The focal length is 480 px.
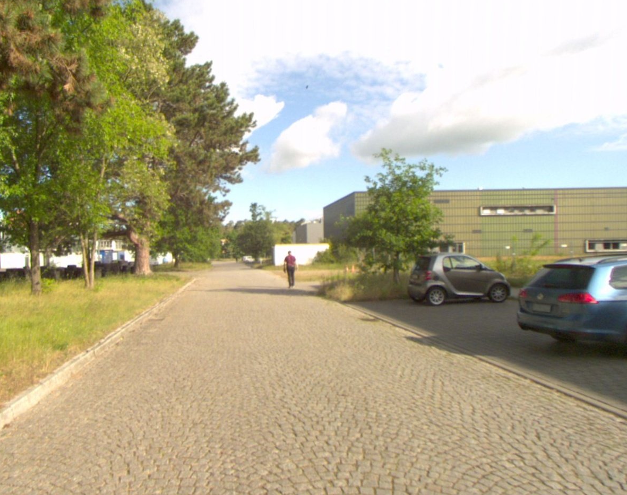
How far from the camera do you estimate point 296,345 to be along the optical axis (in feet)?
29.8

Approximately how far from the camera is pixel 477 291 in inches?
602

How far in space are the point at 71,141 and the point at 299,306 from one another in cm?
1034

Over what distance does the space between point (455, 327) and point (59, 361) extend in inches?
342

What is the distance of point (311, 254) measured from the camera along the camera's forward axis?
56.2m

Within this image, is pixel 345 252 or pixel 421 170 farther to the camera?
pixel 345 252

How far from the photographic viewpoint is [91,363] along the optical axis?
285 inches

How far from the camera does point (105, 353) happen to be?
8004 mm

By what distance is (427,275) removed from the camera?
15.2 meters

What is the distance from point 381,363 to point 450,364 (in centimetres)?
112

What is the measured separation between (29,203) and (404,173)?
13.6 metres

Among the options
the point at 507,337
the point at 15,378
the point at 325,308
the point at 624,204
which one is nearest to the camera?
the point at 15,378

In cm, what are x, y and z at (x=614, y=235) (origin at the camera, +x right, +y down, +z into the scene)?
(4192, -155, 7848)

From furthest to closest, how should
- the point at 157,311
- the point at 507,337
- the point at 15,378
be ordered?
the point at 157,311 > the point at 507,337 > the point at 15,378

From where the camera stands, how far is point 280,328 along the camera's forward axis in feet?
36.4

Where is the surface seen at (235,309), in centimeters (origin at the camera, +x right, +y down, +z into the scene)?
(-254, 195, 1486)

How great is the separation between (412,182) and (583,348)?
11942 mm

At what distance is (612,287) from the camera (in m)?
7.98

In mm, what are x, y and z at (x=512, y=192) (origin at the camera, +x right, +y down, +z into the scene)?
(27299, -7800, 75806)

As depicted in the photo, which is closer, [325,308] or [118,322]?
[118,322]

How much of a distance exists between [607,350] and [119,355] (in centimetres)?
752

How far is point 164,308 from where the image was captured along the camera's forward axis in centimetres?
1573

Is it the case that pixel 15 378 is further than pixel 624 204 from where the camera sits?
No
